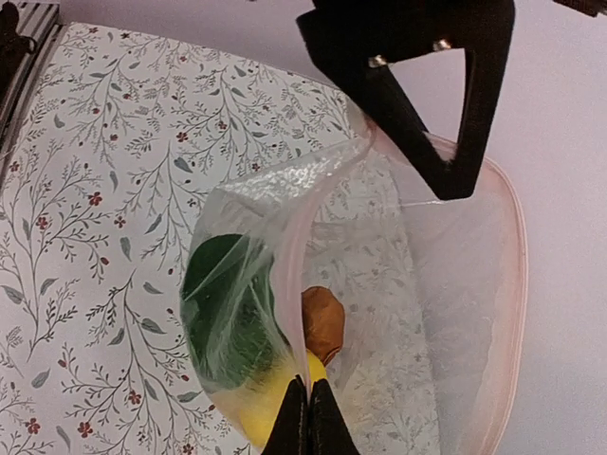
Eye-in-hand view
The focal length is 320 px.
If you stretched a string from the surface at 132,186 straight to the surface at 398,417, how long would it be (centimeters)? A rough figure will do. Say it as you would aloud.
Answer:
Fifty-four centimetres.
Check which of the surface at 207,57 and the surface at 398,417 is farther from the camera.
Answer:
The surface at 207,57.
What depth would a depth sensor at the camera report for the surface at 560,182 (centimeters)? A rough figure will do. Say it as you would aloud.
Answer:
Forty centimetres.
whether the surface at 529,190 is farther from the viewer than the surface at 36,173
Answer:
Yes.
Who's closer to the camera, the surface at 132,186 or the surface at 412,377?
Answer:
The surface at 132,186.
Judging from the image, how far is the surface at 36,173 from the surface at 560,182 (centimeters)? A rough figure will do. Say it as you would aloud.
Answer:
Seventy-five centimetres.
